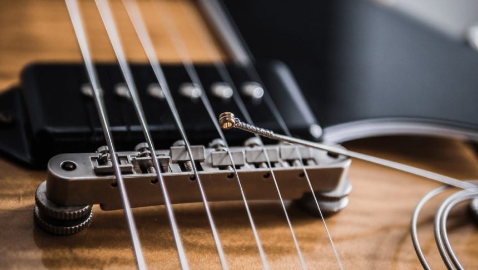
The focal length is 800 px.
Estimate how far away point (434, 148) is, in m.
0.290
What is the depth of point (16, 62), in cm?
28.6
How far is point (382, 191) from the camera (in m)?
0.258
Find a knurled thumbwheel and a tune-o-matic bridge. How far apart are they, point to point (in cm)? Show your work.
Knurled thumbwheel: at (59, 214), depth ≈ 20.8 cm
Tune-o-matic bridge: at (182, 184), depth ≈ 21.8 cm
Difference across the image ≈ 3.2 cm
Depth difference = 21.8 − 20.8 = 1.0 cm
Straight-line distance = √(difference across the image² + depth difference²) = √(3.2² + 1.0²) = 3.4 cm
